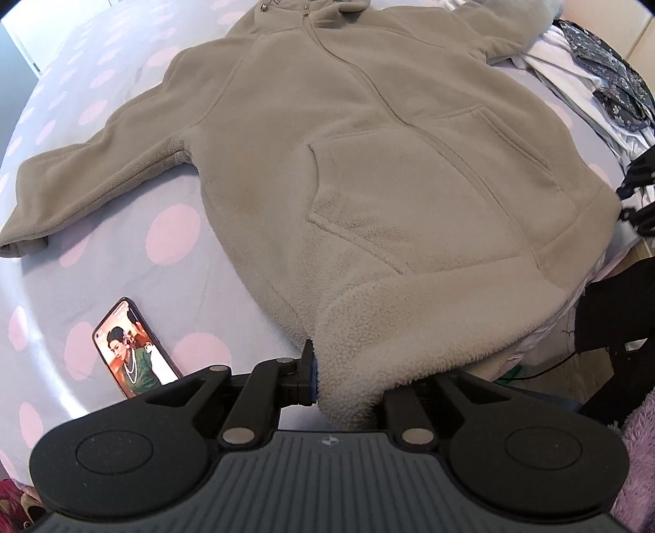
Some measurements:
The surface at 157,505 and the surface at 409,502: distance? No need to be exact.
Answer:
46 millimetres
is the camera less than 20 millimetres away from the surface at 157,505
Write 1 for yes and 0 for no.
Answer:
0
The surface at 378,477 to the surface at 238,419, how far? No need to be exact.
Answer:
38 millimetres
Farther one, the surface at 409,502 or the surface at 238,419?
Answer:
the surface at 238,419
